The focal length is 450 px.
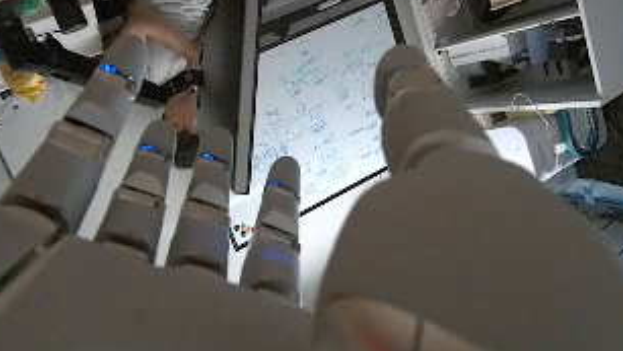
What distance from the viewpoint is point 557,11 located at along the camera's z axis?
1989mm

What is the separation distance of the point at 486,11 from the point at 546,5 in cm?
43.3

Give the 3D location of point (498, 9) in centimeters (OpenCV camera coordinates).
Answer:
(95.9, -79.8, 236.9)

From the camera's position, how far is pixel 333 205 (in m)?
2.479

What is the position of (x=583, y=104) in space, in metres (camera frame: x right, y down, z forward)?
(1.127, -0.276, 1.938)

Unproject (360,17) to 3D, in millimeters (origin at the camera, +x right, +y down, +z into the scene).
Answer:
(257, -789, 2419)

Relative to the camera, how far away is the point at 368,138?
96.07 inches

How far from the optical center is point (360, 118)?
7.942ft

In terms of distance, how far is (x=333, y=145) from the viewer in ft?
7.735

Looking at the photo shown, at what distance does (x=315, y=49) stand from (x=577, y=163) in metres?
1.497

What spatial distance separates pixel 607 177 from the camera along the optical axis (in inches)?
92.87

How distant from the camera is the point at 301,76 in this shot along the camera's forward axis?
7.497 feet

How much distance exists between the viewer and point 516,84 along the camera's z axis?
2.460 m

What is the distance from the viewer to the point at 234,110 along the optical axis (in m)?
0.690
